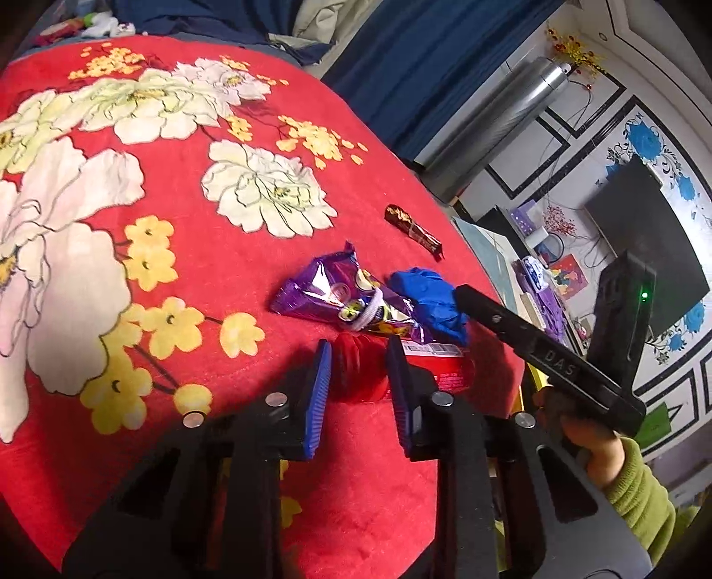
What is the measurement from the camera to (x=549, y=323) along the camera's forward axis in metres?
0.929

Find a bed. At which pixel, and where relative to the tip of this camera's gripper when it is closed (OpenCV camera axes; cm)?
(187, 192), offset (-9.9, -8.9, 0.3)

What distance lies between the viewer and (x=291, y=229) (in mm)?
172

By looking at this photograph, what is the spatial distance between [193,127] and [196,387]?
18.3 centimetres

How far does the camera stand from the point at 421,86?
159.6 cm

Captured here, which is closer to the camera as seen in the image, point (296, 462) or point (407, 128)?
point (296, 462)

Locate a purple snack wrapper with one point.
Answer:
(338, 296)

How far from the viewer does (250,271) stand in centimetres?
13.6

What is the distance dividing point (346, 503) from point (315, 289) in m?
0.102

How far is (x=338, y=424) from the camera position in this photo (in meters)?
0.115

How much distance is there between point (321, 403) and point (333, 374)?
38 mm

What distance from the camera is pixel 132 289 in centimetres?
8.7

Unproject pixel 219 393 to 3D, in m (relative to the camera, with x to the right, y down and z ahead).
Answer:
(-0.054, 0.043, 0.092)

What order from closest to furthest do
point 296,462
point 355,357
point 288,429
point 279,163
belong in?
1. point 288,429
2. point 296,462
3. point 355,357
4. point 279,163

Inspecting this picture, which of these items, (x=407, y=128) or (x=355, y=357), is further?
(x=407, y=128)

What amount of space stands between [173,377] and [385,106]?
2103 mm

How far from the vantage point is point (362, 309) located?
13.7 cm

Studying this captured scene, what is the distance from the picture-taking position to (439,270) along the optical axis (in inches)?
10.61

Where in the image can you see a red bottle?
(427, 363)

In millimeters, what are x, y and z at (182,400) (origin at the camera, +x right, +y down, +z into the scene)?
(-65, 44, 81)
